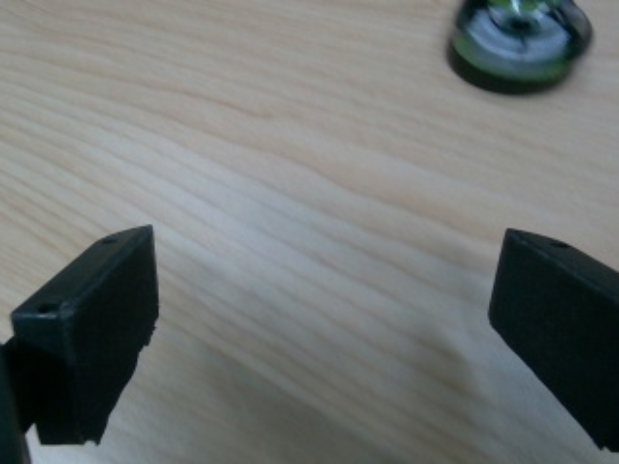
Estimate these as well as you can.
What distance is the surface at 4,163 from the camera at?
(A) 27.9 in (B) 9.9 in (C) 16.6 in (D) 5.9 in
D

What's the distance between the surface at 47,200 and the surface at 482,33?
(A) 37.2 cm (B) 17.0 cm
B

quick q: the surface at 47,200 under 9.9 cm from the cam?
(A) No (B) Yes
A

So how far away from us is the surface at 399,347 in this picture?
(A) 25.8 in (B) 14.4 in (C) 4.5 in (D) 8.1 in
C

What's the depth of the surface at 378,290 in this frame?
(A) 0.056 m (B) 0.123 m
B

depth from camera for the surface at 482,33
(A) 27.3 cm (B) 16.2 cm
B

